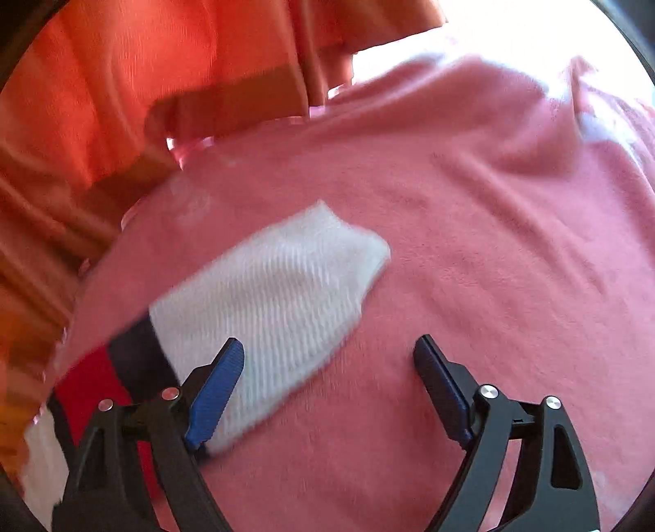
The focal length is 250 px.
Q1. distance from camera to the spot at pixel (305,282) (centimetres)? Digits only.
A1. 12.1

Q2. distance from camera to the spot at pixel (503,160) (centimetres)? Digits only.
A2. 13.7

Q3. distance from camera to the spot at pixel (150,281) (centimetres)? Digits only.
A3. 16.7

